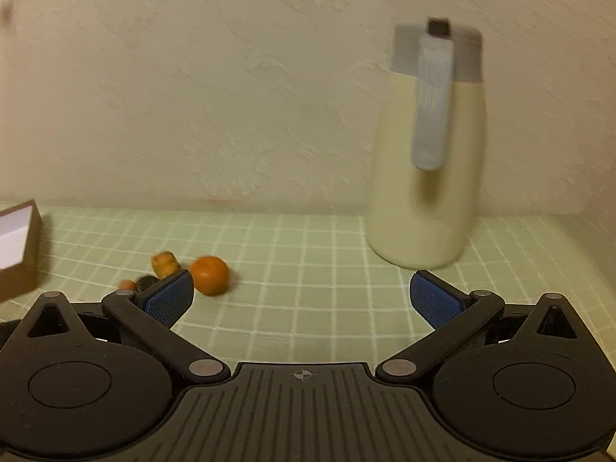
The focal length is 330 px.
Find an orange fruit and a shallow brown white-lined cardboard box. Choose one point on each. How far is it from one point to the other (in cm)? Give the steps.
Orange fruit: at (208, 271), depth: about 33.0 cm
Shallow brown white-lined cardboard box: at (15, 230), depth: about 43.6 cm
Gap in the image plane: about 42.6 cm
Depth gap = 43.6 - 33.0 = 10.6 cm
Straight-line distance = sqrt(gap in the image plane^2 + depth gap^2) = sqrt(42.6^2 + 10.6^2) = 43.9 cm
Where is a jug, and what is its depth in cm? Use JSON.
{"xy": [429, 146], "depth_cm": 25.4}
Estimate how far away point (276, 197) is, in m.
0.501
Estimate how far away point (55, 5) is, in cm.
37.0
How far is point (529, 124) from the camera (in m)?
0.408
